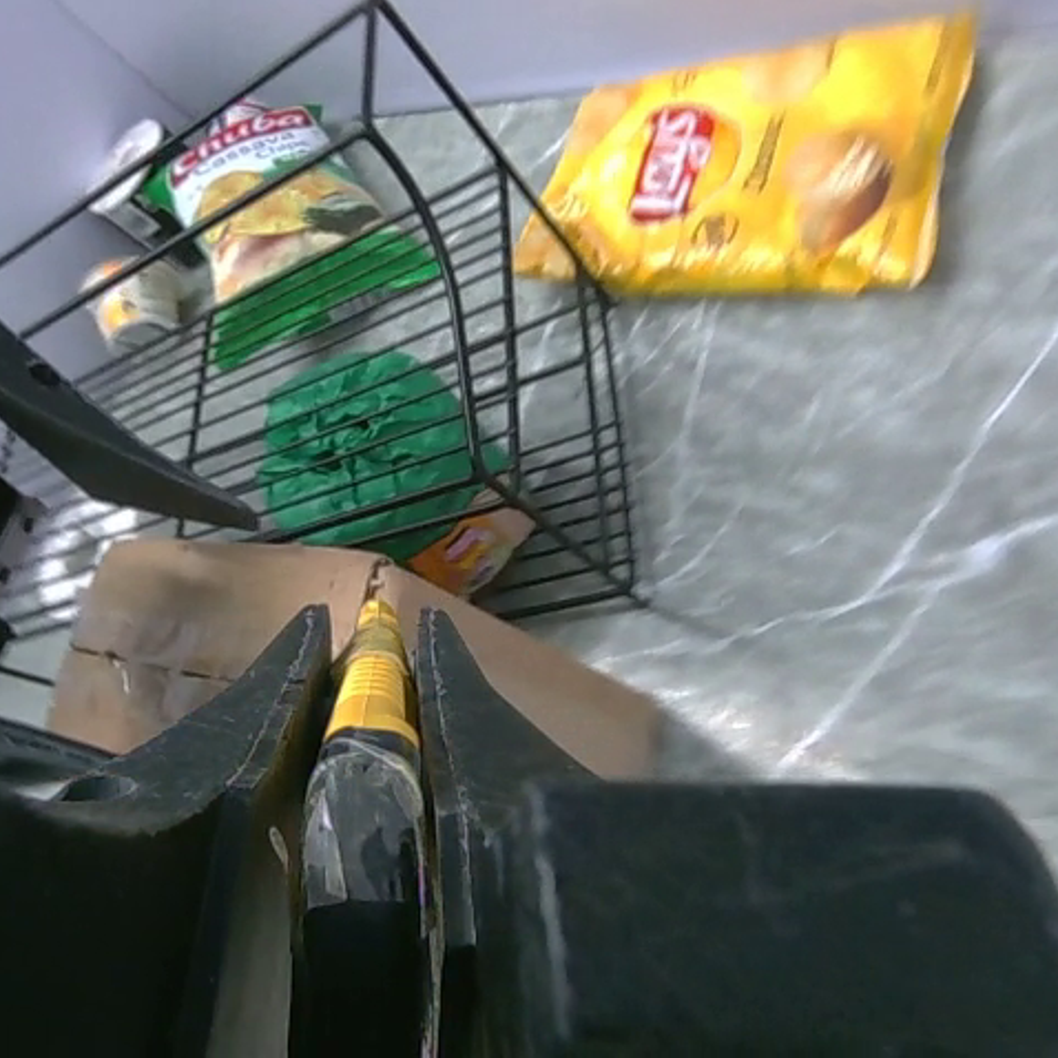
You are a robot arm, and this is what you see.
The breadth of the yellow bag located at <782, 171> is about twenty-one centimetres.
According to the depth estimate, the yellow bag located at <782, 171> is forty-seven centimetres from the camera.
